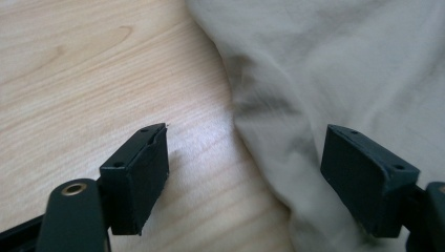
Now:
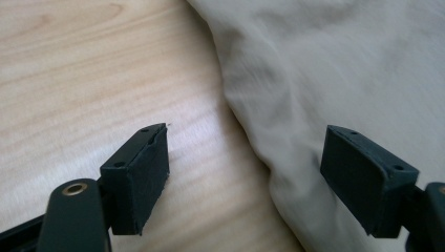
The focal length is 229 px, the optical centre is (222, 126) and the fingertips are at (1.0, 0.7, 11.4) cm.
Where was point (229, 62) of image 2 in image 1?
[240, 87]
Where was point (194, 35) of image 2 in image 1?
[204, 50]
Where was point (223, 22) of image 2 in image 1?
[232, 46]
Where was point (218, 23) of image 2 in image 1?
[227, 47]
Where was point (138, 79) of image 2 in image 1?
[147, 105]
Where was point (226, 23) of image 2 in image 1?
[236, 48]
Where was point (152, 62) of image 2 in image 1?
[162, 85]
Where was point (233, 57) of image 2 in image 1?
[244, 83]
